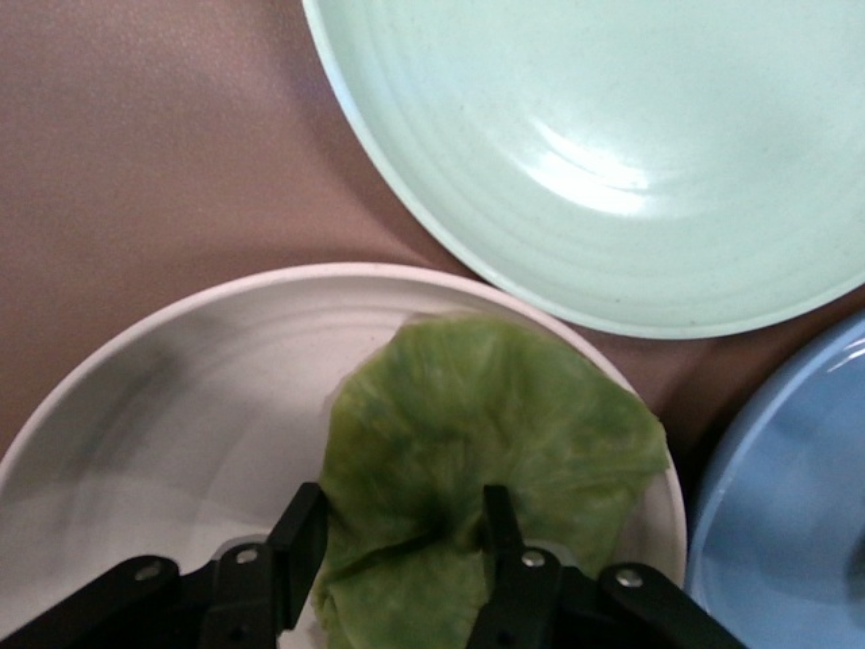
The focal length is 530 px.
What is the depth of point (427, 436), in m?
0.146
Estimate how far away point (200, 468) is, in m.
0.150
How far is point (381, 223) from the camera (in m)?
0.150
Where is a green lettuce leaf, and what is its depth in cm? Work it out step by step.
Location: (499, 419)
Endpoints: (319, 481), (652, 481)
Span in the image = 652 - 319 = 333 px
True span ≈ 9.4 cm
Distance from the camera = focal length * true span / span in the image = 530 * 9.4 / 333 = 15.0 cm
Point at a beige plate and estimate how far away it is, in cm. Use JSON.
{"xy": [175, 406], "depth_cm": 14.2}
